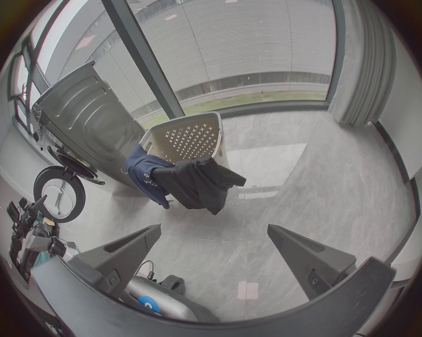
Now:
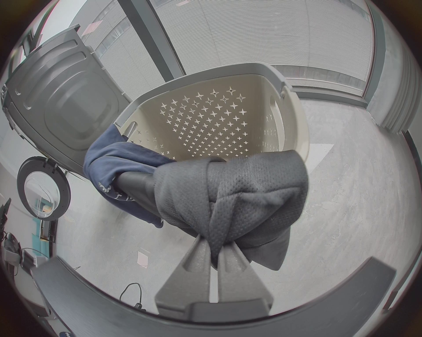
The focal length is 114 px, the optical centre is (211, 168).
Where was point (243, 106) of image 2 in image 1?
[212, 132]
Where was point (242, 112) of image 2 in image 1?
[212, 135]
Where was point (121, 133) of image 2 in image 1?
[144, 149]
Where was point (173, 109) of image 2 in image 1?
[173, 134]
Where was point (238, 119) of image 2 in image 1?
[210, 138]
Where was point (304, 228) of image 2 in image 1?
[262, 202]
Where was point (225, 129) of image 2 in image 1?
[205, 144]
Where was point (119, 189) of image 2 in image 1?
[153, 177]
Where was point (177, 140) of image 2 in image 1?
[176, 151]
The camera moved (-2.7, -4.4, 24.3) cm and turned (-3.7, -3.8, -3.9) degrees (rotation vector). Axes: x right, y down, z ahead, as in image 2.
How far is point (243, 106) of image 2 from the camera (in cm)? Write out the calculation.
Same point in image 1: (212, 132)
Lens distortion: too large to triangulate
Estimated depth: about 25.0 cm
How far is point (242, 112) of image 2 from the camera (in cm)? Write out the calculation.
Same point in image 1: (212, 135)
Lens distortion: too large to triangulate
Estimated depth: about 26.6 cm
